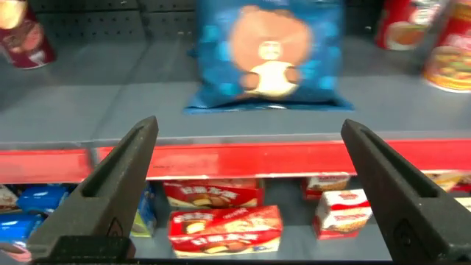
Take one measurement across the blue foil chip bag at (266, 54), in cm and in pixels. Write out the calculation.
Physical span ≈ 18.5 cm
Endpoints: (196, 56), (341, 53)
Apparent span = sqrt((341 - 196)^2 + (56 - 53)^2) = 145 px
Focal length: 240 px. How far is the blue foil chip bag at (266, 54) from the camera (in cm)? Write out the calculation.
Distance = focal length * physical span / apparent span = 240 * 18.5 / 145 = 30.6 cm
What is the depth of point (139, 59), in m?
0.43
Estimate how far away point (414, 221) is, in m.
0.07
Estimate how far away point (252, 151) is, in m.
0.28
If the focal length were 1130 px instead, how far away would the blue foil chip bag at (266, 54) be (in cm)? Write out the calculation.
Distance = focal length * physical span / apparent span = 1130 * 18.5 / 145 = 144.2 cm
